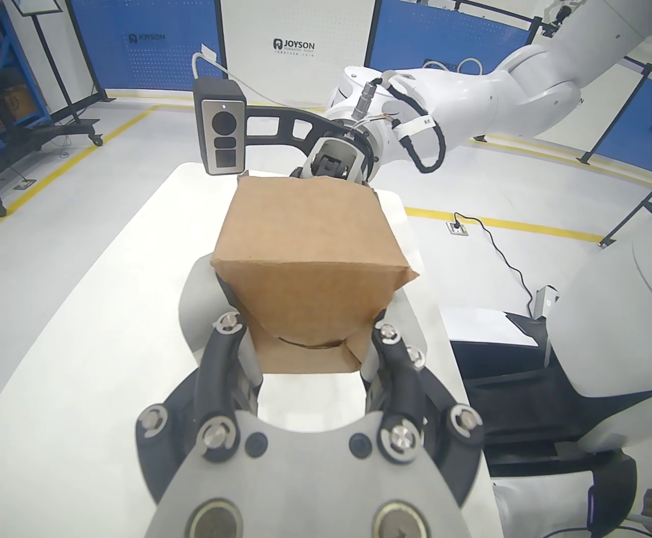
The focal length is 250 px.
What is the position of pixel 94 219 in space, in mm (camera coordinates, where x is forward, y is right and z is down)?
(1330, -1238, -310)

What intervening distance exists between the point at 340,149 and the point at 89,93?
3.89m

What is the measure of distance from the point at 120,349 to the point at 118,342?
0.042 ft

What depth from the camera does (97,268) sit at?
15.32 inches

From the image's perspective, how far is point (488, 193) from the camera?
1950 mm

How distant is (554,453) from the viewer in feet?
1.88

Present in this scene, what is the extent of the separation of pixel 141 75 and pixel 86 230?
2.39m

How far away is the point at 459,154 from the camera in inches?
95.63

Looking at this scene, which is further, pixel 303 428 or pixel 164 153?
pixel 164 153

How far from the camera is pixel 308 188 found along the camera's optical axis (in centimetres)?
12.3

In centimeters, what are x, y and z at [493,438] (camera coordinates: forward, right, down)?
(57.0, 45.3, 41.0)

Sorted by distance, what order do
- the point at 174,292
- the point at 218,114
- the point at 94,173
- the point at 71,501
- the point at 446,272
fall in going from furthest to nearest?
the point at 94,173 > the point at 446,272 > the point at 174,292 > the point at 71,501 > the point at 218,114

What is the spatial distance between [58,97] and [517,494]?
3.94m

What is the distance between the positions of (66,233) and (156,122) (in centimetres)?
166.5

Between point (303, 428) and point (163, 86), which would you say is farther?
point (163, 86)

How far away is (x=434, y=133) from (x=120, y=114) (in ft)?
11.12

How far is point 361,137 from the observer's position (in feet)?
0.71

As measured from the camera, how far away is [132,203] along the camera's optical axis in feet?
4.77

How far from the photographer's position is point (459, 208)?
176.5cm

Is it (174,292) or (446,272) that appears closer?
(174,292)

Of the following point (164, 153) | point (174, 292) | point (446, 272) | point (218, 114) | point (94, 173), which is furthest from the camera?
point (164, 153)

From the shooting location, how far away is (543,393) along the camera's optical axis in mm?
564

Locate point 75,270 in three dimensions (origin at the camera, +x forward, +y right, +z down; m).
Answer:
(1.095, -1.123, -0.016)
